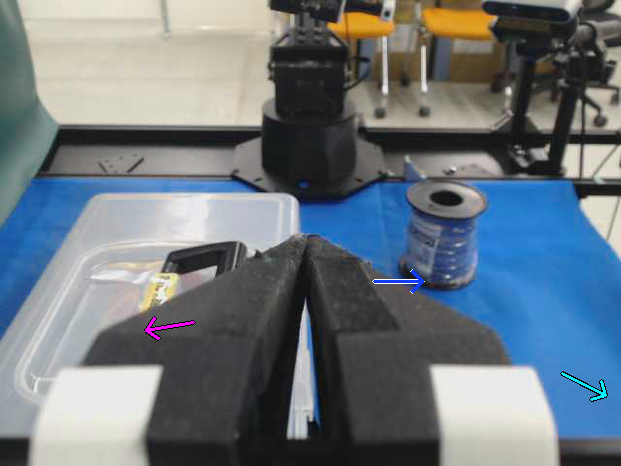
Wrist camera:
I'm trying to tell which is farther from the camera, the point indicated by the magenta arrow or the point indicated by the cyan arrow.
point indicated by the cyan arrow
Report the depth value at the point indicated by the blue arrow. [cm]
56.3
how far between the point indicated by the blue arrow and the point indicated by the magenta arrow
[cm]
51.5
